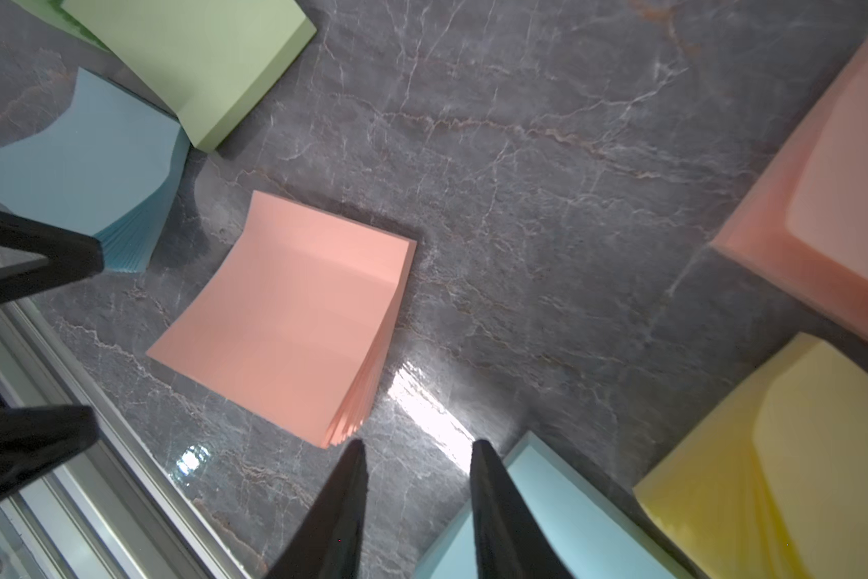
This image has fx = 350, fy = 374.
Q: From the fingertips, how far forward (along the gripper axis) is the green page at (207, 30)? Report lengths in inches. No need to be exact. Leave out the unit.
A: 5
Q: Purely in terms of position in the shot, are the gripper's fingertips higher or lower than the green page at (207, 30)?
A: lower
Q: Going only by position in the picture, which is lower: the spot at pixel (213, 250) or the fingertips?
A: the fingertips
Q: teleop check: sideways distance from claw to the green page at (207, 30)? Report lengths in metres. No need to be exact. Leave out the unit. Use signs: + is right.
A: -0.10
